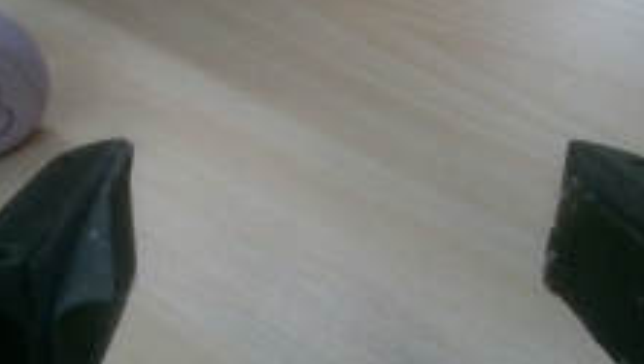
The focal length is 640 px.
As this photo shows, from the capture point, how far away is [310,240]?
0.158 meters

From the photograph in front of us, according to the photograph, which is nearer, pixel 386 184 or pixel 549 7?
pixel 386 184

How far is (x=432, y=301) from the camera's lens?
14.8 centimetres

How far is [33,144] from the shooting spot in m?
0.178

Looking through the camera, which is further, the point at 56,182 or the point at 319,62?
the point at 319,62

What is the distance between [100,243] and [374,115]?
11.2 cm

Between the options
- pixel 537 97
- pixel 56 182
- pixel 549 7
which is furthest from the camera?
pixel 549 7

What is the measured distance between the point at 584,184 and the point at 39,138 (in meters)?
0.148

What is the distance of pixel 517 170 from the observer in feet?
0.553

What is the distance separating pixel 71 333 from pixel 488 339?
0.318 feet

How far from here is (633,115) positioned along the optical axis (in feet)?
0.585

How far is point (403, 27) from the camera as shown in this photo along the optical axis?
0.660 feet

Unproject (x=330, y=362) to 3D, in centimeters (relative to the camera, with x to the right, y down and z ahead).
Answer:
(0.2, 3.9, 14.1)

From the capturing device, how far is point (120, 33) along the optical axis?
8.07 inches

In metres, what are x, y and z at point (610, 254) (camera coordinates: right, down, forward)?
(0.037, 0.009, 0.085)

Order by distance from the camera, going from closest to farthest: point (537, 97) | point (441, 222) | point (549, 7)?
point (441, 222) → point (537, 97) → point (549, 7)

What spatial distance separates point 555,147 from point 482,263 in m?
0.042

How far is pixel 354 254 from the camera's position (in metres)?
0.156

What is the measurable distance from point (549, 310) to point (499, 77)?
72mm

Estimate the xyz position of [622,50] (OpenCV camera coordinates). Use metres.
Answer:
(0.090, -0.040, 0.193)

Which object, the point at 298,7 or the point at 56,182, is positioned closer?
the point at 56,182

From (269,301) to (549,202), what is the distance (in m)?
0.074

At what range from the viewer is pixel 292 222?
161 millimetres
